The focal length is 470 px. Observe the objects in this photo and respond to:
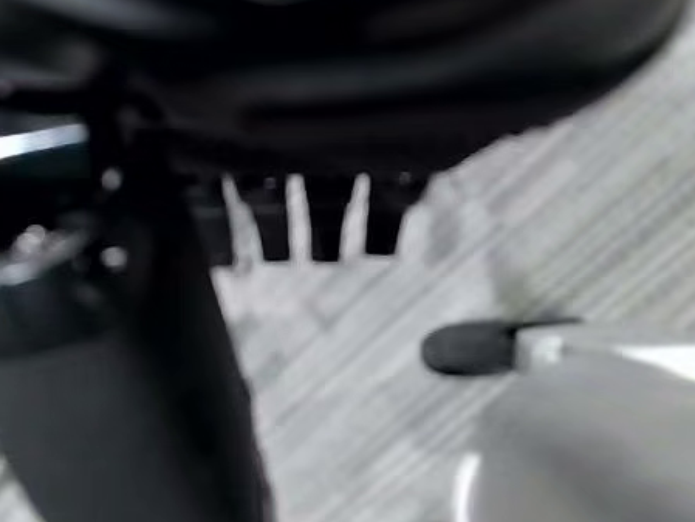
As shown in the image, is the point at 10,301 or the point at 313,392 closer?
the point at 10,301

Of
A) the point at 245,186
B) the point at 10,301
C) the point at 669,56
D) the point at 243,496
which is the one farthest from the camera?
the point at 669,56

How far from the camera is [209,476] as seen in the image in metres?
0.060

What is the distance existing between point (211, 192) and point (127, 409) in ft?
0.226

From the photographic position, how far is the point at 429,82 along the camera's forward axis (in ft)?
0.193

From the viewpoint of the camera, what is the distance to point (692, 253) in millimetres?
525

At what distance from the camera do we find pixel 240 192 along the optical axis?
119 mm

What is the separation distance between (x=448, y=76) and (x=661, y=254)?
579mm

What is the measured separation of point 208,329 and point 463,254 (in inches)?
22.43

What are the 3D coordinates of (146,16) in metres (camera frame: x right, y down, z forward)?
(-0.021, -0.025, 0.047)

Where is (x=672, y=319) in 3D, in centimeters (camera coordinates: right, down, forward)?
(35.2, 6.4, 52.8)

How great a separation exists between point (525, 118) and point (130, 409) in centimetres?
6.4

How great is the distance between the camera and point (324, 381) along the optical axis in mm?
676

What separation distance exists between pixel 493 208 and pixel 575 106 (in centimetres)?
54.6

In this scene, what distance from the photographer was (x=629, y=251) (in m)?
0.543

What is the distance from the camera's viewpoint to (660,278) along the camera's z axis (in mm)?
533

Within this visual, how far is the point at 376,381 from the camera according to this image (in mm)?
645

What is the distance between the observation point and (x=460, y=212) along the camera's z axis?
0.608m

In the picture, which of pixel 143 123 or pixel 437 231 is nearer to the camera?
pixel 143 123

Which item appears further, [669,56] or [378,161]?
[669,56]

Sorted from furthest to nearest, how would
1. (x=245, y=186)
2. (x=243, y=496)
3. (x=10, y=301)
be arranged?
1. (x=245, y=186)
2. (x=243, y=496)
3. (x=10, y=301)

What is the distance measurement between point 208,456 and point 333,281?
0.613m

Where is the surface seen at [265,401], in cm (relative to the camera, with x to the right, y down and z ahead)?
(-12.8, 21.9, 71.6)
